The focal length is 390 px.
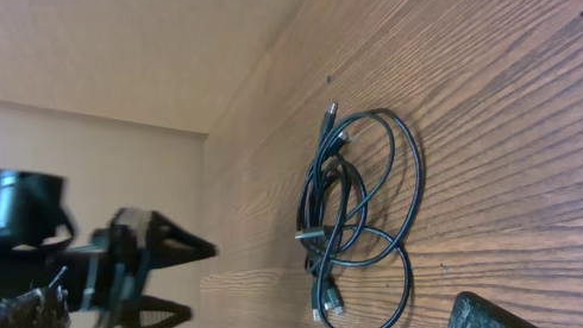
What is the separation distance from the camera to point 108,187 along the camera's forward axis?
0.986 metres

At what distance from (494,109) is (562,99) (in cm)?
4.2

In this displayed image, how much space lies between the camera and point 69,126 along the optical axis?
99.4cm

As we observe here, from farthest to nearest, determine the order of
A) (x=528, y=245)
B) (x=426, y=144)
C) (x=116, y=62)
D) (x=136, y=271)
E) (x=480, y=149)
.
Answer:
(x=116, y=62) > (x=136, y=271) > (x=426, y=144) > (x=480, y=149) > (x=528, y=245)

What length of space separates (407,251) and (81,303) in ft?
0.960

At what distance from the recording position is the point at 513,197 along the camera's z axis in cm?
25.0

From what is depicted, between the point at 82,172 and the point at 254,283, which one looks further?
the point at 82,172

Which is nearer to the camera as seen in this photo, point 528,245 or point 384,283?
point 528,245

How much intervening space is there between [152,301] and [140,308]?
0.018 meters

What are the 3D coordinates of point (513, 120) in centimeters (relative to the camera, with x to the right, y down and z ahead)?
(14.0, -2.7, 25.5)

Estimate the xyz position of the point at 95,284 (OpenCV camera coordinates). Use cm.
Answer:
(-18.1, 11.2, 34.2)

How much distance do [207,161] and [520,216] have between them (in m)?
0.873

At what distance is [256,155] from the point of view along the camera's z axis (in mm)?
681

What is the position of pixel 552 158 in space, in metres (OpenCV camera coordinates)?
(0.149, -0.003, 0.231)

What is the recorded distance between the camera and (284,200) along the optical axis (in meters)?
0.557

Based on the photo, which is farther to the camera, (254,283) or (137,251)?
(254,283)

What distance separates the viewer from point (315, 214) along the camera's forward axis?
443mm

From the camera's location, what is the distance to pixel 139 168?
3.383 ft

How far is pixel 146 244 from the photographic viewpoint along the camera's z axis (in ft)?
1.151

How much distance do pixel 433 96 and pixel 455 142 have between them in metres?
0.045

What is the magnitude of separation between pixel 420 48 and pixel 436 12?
0.029 metres

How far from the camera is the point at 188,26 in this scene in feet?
2.054

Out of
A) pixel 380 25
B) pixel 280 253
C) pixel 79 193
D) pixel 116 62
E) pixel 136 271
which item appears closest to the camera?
pixel 136 271
